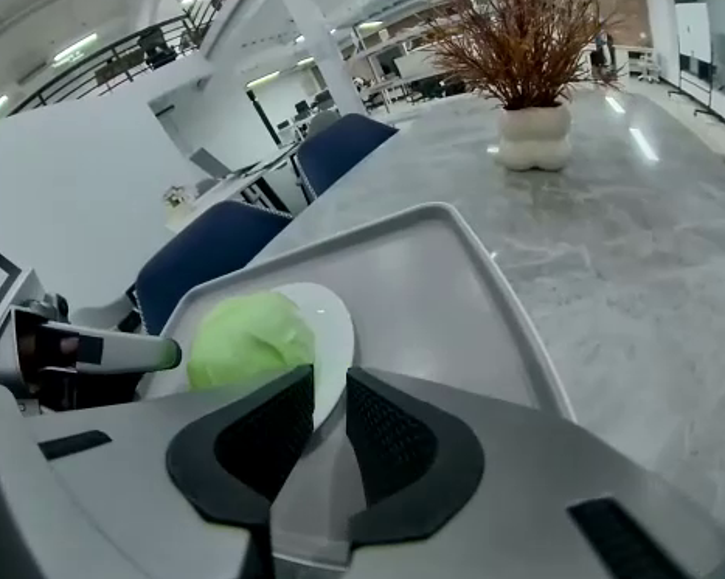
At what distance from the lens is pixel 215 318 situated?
143mm

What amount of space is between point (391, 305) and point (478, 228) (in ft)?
0.41

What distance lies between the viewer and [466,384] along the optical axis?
13.6 cm

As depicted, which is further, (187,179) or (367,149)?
(187,179)

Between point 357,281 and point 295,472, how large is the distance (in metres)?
0.16

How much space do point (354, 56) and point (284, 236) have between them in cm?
276.0

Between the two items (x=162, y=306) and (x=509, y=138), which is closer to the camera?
(x=509, y=138)

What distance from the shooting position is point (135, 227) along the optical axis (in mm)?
1740

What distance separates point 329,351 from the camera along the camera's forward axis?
0.549 ft

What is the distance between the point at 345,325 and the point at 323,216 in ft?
0.80

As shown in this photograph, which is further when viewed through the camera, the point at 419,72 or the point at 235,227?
the point at 419,72

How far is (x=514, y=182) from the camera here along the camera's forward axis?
0.821 ft

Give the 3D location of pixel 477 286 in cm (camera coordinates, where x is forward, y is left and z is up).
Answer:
(17.1, -8.6, 0.1)

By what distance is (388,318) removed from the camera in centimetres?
18.6

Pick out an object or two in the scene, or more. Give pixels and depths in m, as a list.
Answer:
- cabbage (247, 339): 0.129 m
- plate (331, 320): 0.183 m

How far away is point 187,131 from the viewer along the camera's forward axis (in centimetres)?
320.8

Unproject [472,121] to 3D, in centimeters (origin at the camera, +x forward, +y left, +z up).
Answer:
(42.0, -25.3, 35.3)

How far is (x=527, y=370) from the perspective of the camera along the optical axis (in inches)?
4.78
